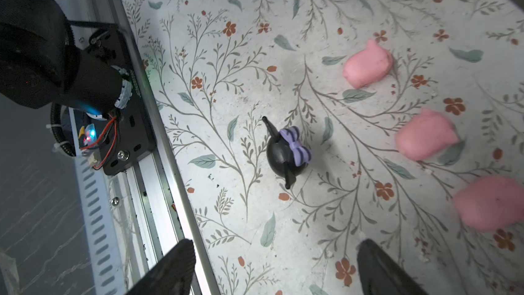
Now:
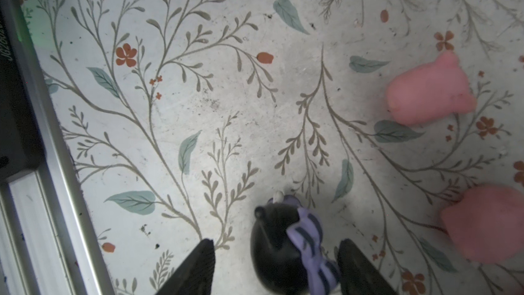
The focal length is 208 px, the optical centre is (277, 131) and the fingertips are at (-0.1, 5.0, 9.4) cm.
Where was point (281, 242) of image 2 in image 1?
[279, 140]
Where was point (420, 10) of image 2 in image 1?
[362, 22]
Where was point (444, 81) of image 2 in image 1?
[371, 55]
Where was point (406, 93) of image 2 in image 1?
[351, 67]
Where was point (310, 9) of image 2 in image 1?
[295, 37]
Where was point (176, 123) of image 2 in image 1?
[225, 113]
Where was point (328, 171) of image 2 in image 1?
[316, 126]
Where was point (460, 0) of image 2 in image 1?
[386, 11]
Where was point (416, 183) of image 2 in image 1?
[375, 123]
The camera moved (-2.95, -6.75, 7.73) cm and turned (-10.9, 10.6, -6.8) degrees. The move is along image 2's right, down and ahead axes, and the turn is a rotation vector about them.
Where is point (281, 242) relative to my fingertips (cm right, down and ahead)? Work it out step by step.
Same point in image 1: (279, 140)
Lens distortion: small
Without the rotation = (279, 140) rotated by (10.9, -10.6, 6.8) degrees = (241, 98)
Shift in y = 98 - 242 = -144 px
Pixels from centre = 98 - 131 = -33 px
Depth = (focal length * move down - pixels from centre * move ahead) / shift = (208 * (-6.75) - (-33) * 7.73) / (-144) = (-1404 - (-255.09)) / (-144) = -1148.91 / (-144) = 8.0 cm
Right of the camera ≈ 0.2 cm
Down from the camera ≈ 3.9 cm
From the fingertips = (right, down, depth) - fingertips = (0.2, 3.9, 8.0) - (-0.1, 5.0, 9.4) = (0.3, -1.1, -1.4) cm
Between the fingers? maybe
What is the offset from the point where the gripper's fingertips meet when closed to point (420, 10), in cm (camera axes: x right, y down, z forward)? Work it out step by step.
Same point in image 1: (362, 22)
Lens distortion: small
Without the rotation = (362, 22) rotated by (10.9, -10.6, 6.8) degrees = (342, -15)
Shift in x = 342 - 420 = -78 px
Pixels from centre = 342 - 277 = 65 px
Depth = (focal length * move right - pixels from centre * move ahead) / shift = (208 * (-2.95) - 65 * 7.73) / (-78) = (-613.6 - 502.45) / (-78) = -1116.05 / (-78) = 14.3 cm
Right of the camera ≈ 9.9 cm
Down from the camera ≈ -7.8 cm
From the fingertips = (right, down, depth) - fingertips = (9.9, -7.8, 14.3) - (-0.1, 5.0, 9.4) = (10.0, -12.8, 4.9) cm
Between the fingers? no
